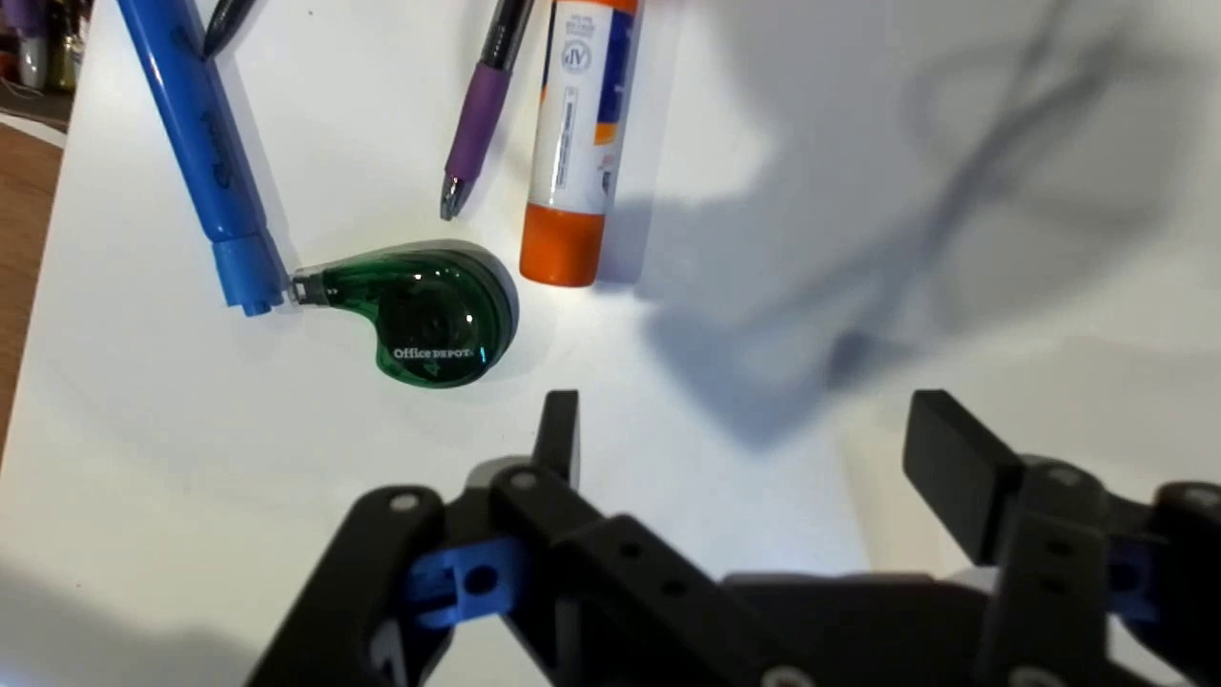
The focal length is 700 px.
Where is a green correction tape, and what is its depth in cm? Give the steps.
Position in the image: (433, 314)
Endpoints: (393, 246), (425, 387)
Size in pixels = √((425 − 393)² + (387 − 246)²) = 145 px
Real size ≈ 5.4 cm
Depth = focal length × real size ÷ size in pixels = 700 × 5.4 ÷ 145 = 26.1 cm
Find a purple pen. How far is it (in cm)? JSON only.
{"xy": [481, 118], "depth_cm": 24.7}
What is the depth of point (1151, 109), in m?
0.24
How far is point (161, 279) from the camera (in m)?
0.28
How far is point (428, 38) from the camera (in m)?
0.25
